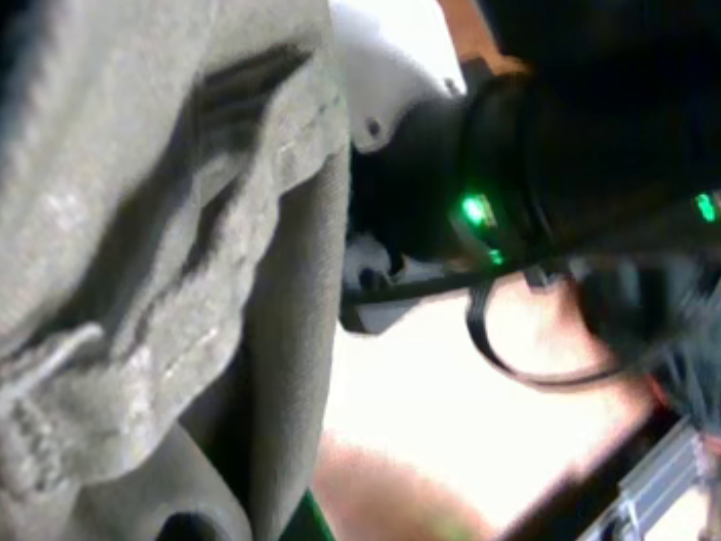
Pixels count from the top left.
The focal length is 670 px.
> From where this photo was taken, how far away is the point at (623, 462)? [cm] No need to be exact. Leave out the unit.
52
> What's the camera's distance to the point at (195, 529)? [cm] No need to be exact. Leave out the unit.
7
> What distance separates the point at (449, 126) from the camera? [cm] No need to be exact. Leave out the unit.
20
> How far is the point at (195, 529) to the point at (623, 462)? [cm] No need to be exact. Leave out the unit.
51
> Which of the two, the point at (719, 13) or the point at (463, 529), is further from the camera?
point at (463, 529)
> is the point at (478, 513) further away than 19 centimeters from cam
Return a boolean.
True
